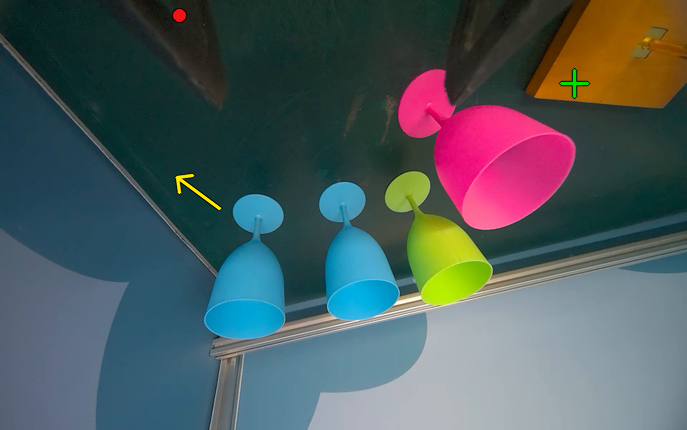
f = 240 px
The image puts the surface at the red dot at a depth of 75 mm.
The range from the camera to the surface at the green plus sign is 290 mm.
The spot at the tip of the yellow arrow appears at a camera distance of 316 mm.
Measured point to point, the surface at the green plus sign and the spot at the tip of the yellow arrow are 506 mm apart.
